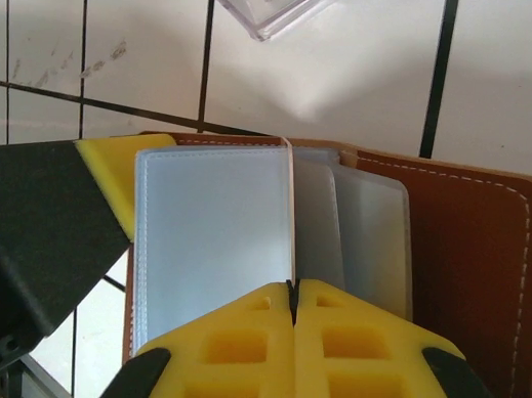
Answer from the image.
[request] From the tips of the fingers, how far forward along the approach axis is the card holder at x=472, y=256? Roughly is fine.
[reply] 2 centimetres forward.
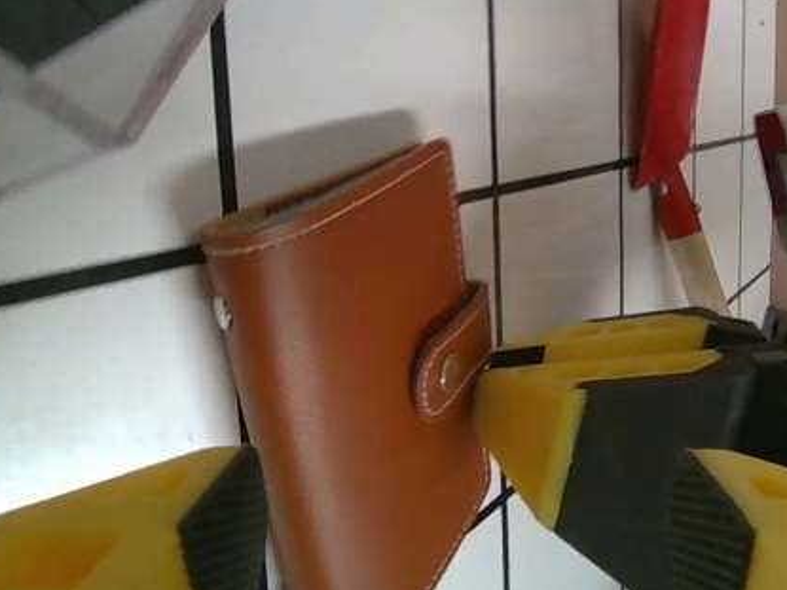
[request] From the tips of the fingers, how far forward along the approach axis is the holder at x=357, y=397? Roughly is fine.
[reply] 5 centimetres forward.
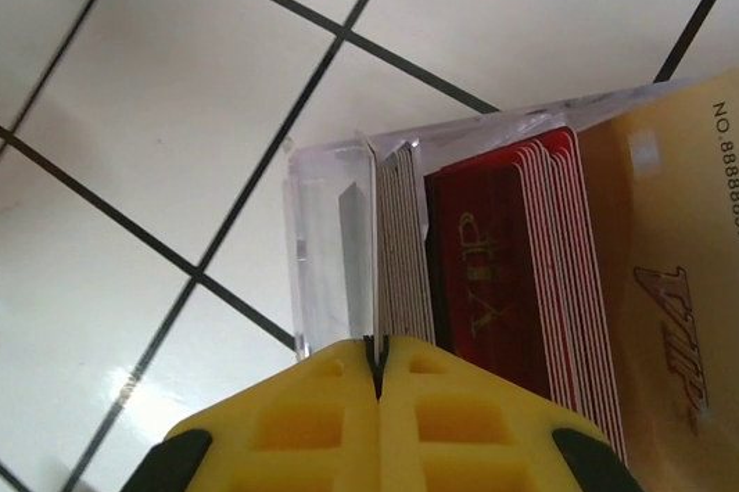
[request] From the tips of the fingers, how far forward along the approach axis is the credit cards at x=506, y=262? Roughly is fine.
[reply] 3 centimetres forward.
